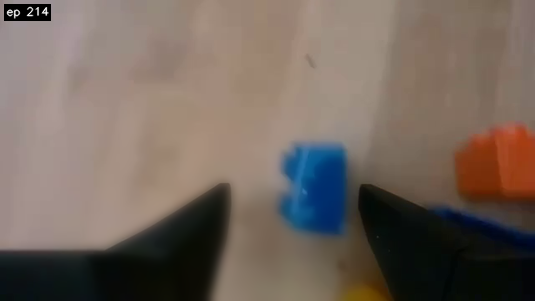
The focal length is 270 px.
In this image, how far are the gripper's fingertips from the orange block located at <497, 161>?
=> 71mm
